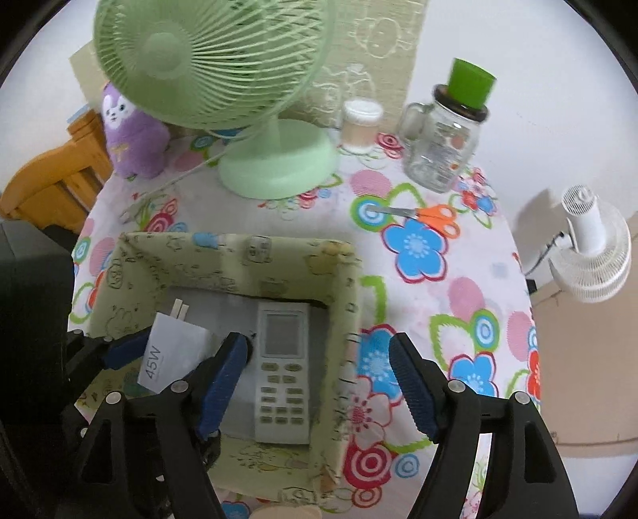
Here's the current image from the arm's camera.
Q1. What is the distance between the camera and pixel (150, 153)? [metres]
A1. 0.286

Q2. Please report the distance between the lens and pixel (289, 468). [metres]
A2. 0.121

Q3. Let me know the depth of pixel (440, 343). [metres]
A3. 0.222

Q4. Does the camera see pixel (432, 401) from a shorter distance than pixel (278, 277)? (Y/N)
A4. Y

